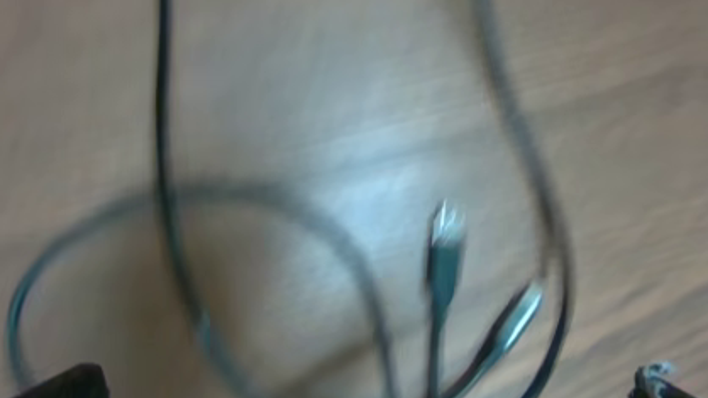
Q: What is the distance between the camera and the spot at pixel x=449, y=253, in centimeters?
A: 25.7 cm
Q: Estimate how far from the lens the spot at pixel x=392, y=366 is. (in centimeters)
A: 25.1 cm
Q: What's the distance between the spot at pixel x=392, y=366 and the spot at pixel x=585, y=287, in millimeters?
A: 102 mm
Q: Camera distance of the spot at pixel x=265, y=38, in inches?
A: 10.1 in
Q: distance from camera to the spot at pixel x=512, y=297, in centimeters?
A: 25.9 cm
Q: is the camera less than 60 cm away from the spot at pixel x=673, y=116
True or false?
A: True
